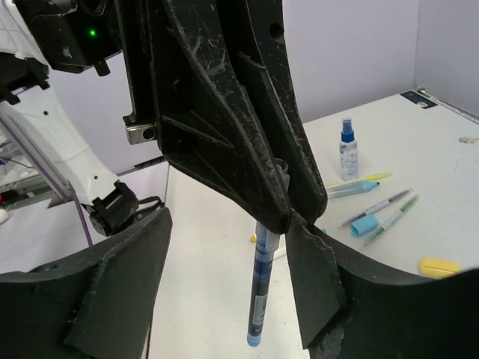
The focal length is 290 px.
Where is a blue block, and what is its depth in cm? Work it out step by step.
Location: (365, 224)
Opposite edges: (350, 232), (377, 219)
Size in pixels = √((377 - 350)² + (232 - 219)²) = 30 px
Actual size ≈ 4.7 cm
Distance = focal length × actual size / size in pixels = 290 × 4.7 / 30 = 45.4 cm
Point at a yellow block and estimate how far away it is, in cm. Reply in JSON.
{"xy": [439, 267], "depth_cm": 38.3}
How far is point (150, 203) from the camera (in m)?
0.69
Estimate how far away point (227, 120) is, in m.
0.12
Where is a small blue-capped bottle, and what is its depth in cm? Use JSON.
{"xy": [346, 146], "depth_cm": 53.1}
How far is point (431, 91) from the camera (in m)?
0.77
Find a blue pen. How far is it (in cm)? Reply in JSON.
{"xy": [262, 292], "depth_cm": 16.4}
